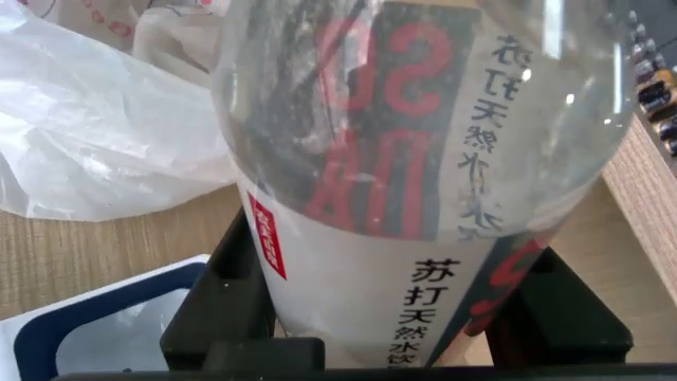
(1) How far back from the lens is the spot at pixel (142, 91), in centimetres?
Solution: around 15.8 cm
(2) In terms of distance to the camera, which is greater: the spot at pixel (152, 191) or the spot at pixel (145, 311)?
Solution: the spot at pixel (152, 191)
(3) Find the depth of the spot at pixel (122, 65). Give it in centimetres.
Solution: around 14.6 cm
(4) So how far is the spot at pixel (72, 250) from the spot at pixel (122, 65), in centimetres?
Solution: around 14.4 cm
